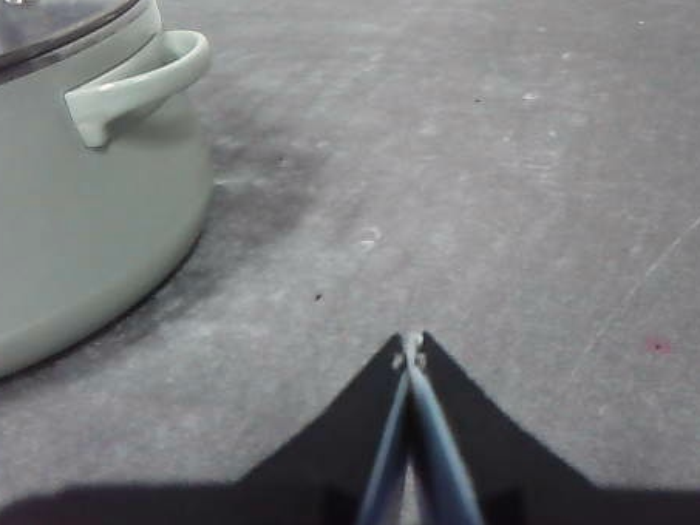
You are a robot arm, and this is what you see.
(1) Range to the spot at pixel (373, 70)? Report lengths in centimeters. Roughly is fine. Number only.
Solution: 58
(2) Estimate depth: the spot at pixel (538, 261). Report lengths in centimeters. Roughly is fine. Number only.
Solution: 34
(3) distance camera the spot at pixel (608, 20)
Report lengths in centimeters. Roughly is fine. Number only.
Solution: 60
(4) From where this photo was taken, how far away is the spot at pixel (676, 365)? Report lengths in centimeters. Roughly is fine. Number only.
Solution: 28
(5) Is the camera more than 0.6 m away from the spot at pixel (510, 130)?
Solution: No
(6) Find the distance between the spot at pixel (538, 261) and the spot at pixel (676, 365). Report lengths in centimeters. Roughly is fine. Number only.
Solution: 9
